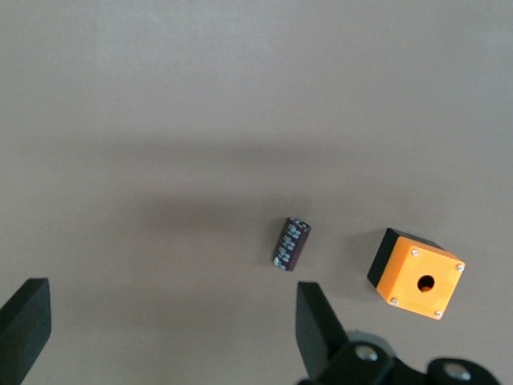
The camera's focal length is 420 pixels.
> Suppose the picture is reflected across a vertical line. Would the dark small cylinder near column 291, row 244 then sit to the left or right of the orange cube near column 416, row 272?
right
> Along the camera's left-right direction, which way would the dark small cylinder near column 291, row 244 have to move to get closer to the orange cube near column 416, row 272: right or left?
right
